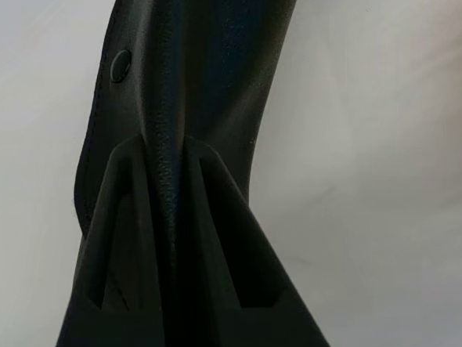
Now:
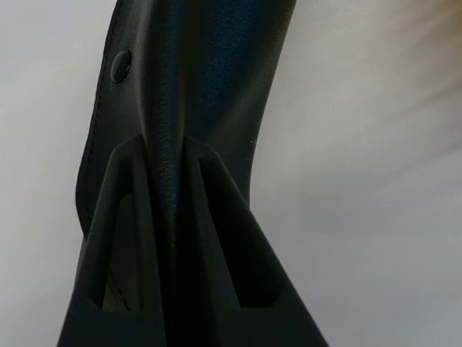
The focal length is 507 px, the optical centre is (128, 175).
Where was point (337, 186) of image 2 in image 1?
[409, 258]
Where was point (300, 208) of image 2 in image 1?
[372, 279]
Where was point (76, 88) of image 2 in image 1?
hidden
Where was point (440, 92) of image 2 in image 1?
out of view
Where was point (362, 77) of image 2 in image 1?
[433, 155]
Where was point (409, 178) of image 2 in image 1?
out of view
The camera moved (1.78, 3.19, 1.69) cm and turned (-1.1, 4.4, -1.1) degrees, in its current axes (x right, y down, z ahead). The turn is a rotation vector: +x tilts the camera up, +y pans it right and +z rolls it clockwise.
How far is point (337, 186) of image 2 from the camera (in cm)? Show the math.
In image 1: (409, 258)
Lens distortion: small
Without the rotation = (409, 258) rotated by (1.1, -4.4, 1.1) degrees = (358, 250)
Shift in y = 250 − 186 = 64 px
Pixels from centre = 250 − 175 = 75 px
Depth = (focal length × move down − pixels from centre × move ahead) ÷ shift = (507 × 3.19 − 75 × 1.69) ÷ 64 = (1617.33 − 126.75) ÷ 64 = 1490.58 ÷ 64 = 23.3 cm
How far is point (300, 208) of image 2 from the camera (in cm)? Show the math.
In image 1: (372, 279)
Lens distortion: small
Without the rotation = (372, 279) rotated by (1.1, -4.4, 1.1) degrees = (323, 270)
Shift in y = 270 − 208 = 62 px
Pixels from centre = 270 − 175 = 95 px
Depth = (focal length × move down − pixels from centre × move ahead) ÷ shift = (507 × 3.19 − 95 × 1.69) ÷ 62 = (1617.33 − 160.55) ÷ 62 = 1456.78 ÷ 62 = 23.5 cm
